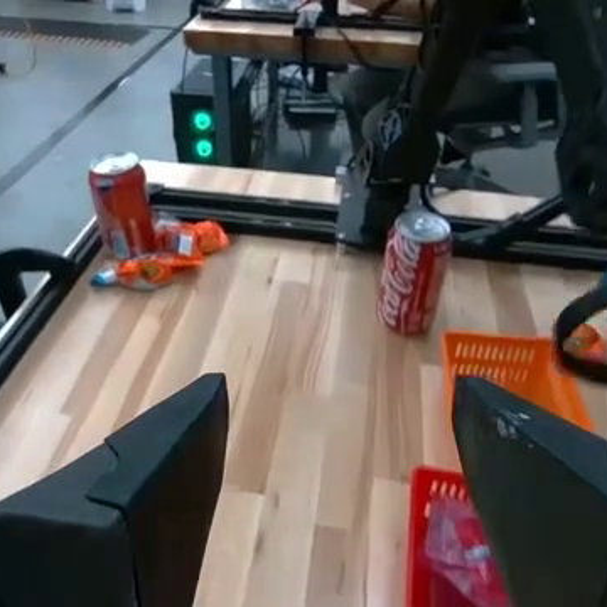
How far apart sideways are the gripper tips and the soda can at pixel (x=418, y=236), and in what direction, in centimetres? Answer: right by 10.7 cm
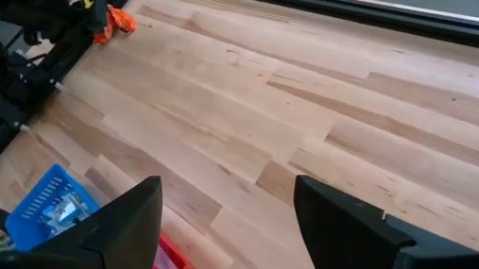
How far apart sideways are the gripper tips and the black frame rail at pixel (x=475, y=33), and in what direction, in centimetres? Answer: right by 30.5 cm
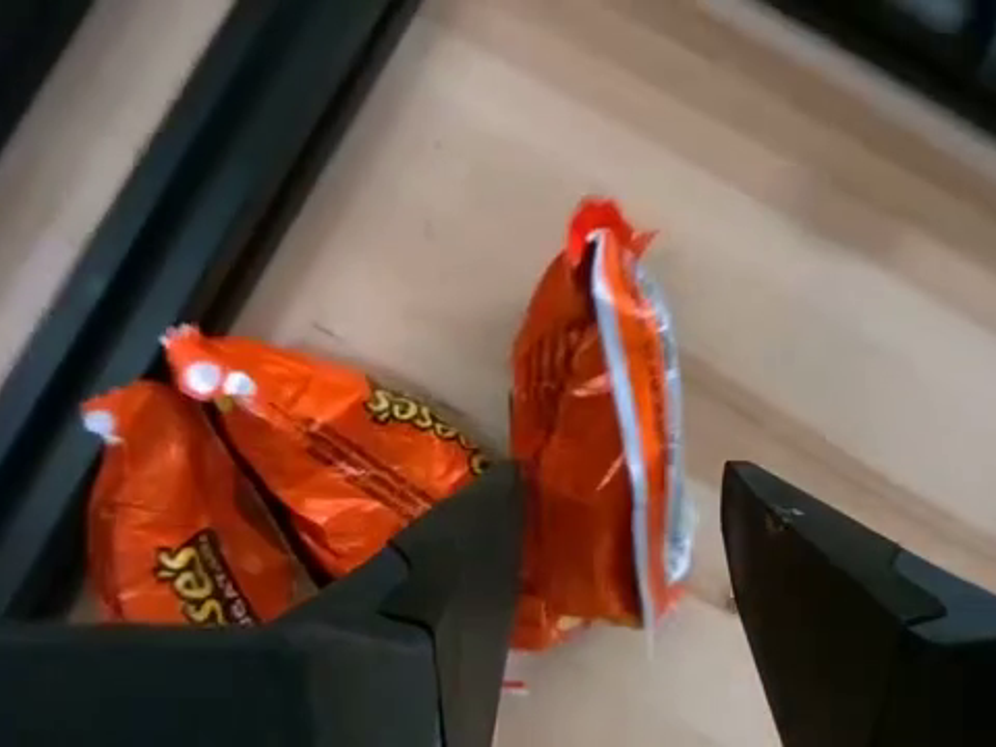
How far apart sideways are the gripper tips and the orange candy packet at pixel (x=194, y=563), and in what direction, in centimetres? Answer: left by 7.0 cm
